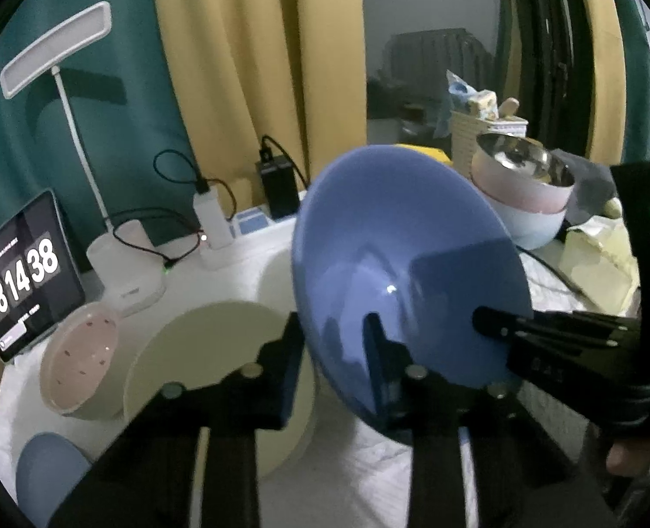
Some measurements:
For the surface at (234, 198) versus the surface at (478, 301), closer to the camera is the surface at (478, 301).
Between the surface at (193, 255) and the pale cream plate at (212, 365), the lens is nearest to the pale cream plate at (212, 365).
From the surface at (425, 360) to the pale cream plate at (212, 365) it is 14.7 centimeters.
